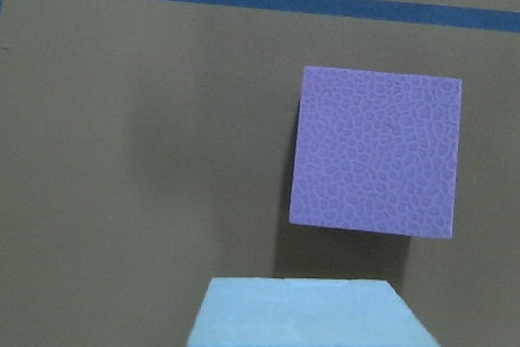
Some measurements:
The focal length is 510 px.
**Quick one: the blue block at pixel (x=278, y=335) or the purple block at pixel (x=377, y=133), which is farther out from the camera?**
purple block

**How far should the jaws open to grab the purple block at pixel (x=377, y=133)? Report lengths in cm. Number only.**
6.0

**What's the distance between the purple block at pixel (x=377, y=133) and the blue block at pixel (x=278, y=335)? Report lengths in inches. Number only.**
3.8

